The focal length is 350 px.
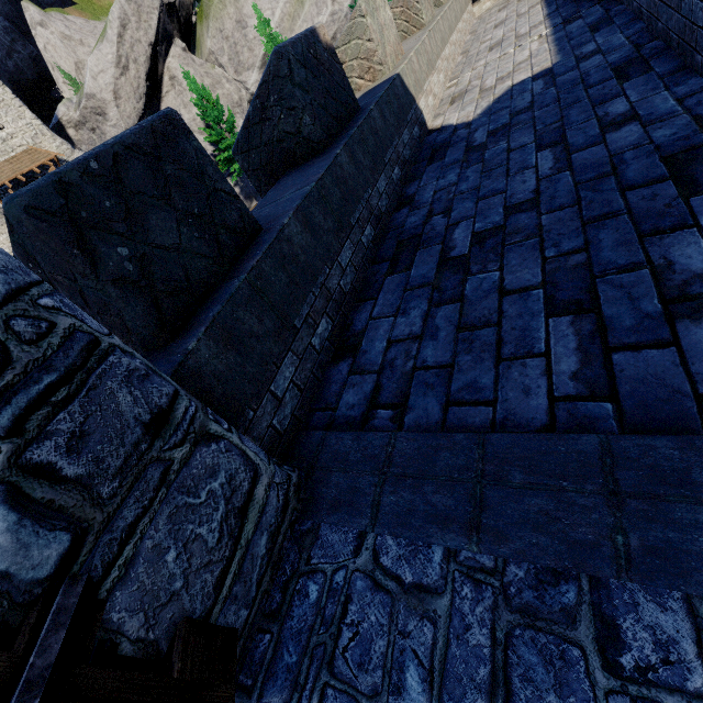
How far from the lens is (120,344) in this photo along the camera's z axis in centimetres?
146

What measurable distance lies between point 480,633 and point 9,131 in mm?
39619

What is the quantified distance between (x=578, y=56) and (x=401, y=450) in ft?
21.1

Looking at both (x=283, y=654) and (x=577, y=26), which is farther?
(x=577, y=26)

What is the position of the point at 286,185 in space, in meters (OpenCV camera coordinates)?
(-0.69, -1.77, 3.74)

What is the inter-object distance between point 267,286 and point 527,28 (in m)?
9.54

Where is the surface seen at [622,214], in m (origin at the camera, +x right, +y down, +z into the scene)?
(1.92, -0.97, 2.49)

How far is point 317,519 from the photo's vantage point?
202 centimetres

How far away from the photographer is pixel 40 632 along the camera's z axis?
1056 mm

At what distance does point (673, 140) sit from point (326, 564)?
13.0 feet

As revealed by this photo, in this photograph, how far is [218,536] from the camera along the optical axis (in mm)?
1645

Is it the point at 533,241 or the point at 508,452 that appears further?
the point at 533,241

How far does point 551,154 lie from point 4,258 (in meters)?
4.35

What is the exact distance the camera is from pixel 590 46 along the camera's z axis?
509 centimetres

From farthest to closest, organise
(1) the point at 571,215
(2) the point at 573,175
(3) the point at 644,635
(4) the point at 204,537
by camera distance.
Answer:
(2) the point at 573,175, (1) the point at 571,215, (4) the point at 204,537, (3) the point at 644,635

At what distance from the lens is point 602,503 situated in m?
1.43

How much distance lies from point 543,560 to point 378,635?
0.76 m

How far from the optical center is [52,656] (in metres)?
1.04

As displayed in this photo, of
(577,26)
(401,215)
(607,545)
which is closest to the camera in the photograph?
(607,545)

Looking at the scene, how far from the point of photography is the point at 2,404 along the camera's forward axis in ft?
3.59

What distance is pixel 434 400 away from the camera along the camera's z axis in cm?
222

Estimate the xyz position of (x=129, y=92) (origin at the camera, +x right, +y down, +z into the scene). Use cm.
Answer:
(-2187, -2544, 3456)

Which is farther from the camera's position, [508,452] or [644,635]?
[508,452]
